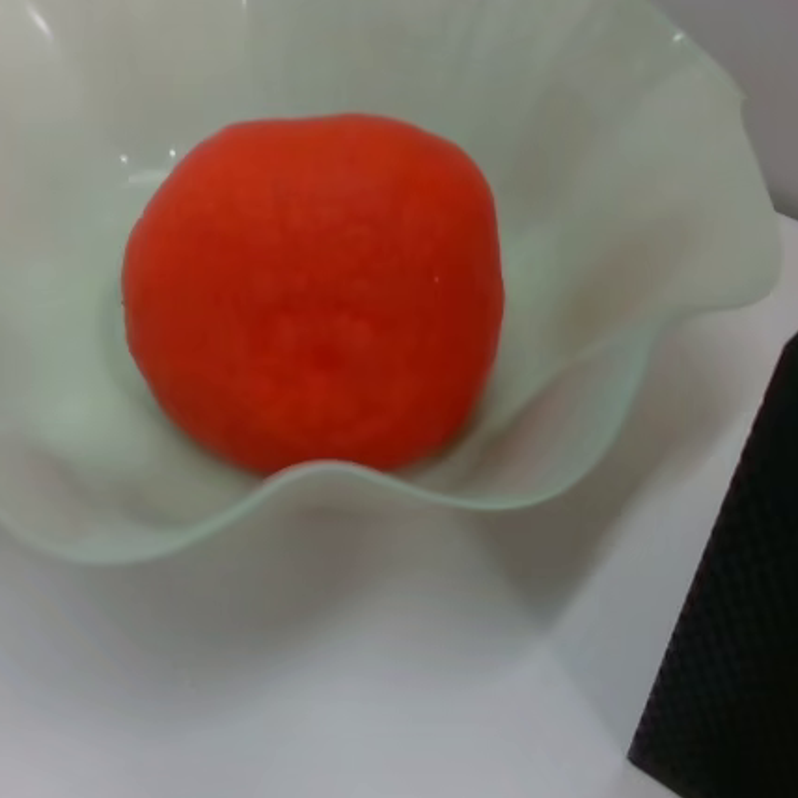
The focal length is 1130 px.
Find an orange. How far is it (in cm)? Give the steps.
Location: (316, 288)
Endpoints: (126, 300), (502, 288)
Span in the image = sqrt((502 - 126)**2 + (300 - 288)**2) = 376 px
Real span ~ 8.0 cm
Depth = focal length * real span / span in the image = 1130 * 8.0 / 376 = 24.0 cm
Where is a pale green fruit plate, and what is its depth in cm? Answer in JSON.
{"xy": [618, 150], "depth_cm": 28.3}
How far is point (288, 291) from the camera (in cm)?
22.0
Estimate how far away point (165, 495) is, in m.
0.250
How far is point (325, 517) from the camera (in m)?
0.250
